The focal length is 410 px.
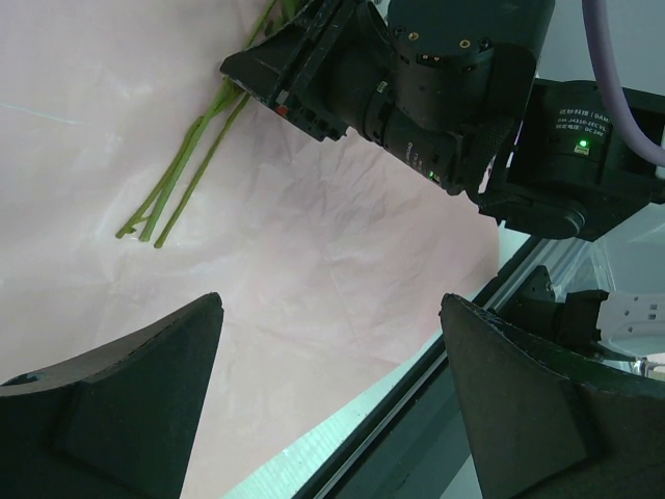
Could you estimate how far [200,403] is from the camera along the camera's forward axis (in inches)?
5.02

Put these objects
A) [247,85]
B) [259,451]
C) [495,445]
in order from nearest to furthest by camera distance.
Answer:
[495,445]
[247,85]
[259,451]

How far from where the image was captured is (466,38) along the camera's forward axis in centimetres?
16.9

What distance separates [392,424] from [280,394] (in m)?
0.159

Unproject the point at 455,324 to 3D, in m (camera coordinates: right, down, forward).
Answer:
(0.040, 0.023, 0.136)

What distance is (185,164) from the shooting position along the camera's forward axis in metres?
0.323

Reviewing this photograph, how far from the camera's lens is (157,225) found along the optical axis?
31.1 centimetres

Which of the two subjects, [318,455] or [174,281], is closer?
[174,281]

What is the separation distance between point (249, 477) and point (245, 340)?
0.122 meters

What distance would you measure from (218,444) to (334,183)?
0.257m

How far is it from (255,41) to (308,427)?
14.07 inches

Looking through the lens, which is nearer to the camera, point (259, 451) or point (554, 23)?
point (259, 451)

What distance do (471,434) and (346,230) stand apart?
305mm

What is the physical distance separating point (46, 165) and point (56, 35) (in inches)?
3.47

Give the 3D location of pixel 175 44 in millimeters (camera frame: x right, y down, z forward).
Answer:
(-125, -165, 316)

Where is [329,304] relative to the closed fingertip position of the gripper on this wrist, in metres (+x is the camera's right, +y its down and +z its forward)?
(-0.003, 0.030, 0.253)

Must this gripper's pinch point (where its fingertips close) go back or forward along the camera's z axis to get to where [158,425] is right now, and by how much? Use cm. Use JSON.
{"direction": "back", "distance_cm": 5.2}

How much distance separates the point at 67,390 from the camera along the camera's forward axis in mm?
66

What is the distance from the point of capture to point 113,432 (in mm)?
79

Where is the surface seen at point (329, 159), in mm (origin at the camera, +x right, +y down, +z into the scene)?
(-5, -95, 400)

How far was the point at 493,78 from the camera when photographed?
0.185 meters

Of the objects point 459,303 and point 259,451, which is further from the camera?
point 259,451

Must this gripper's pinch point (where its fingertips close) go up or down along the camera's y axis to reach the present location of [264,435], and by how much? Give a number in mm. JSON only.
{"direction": "down", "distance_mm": 143}

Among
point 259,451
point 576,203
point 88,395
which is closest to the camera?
point 88,395

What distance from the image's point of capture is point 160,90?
31.0 centimetres

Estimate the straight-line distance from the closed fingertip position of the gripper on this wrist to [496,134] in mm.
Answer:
129

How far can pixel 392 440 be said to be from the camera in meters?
0.456
